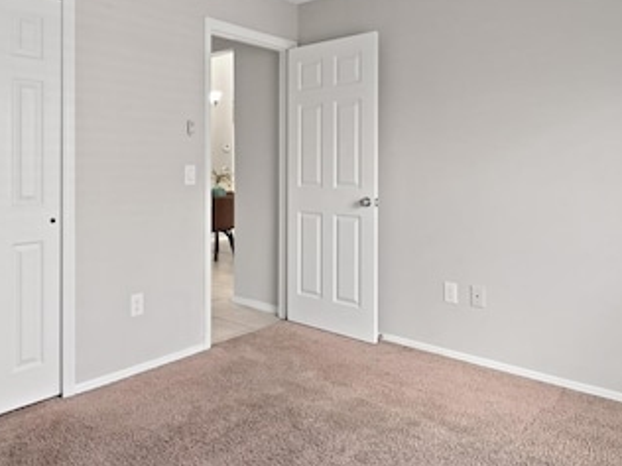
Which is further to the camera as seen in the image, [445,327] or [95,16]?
[445,327]

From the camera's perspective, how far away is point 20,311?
2.69 metres

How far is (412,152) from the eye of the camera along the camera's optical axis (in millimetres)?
3556

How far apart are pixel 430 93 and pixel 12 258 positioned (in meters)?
2.60

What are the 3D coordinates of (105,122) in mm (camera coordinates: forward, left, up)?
(2886, 1150, 625)

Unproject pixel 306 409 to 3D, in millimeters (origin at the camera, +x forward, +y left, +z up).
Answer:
(2798, 31, -861)

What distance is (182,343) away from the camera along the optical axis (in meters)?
3.46

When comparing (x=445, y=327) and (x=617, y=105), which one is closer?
(x=617, y=105)

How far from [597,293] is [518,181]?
2.33 ft

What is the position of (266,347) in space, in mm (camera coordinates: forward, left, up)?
(3671, 302, -733)

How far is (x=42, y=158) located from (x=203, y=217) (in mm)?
1118

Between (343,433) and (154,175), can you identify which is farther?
(154,175)

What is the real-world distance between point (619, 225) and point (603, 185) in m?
0.21

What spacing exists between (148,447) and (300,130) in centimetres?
240

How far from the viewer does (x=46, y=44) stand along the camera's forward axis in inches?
102

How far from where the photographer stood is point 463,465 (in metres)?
2.34

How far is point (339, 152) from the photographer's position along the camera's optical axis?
3783 mm

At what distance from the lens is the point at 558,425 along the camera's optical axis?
2697 mm

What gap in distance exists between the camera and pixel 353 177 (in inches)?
147

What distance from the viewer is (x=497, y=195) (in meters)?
3.22

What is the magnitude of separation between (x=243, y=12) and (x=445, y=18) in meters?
1.38
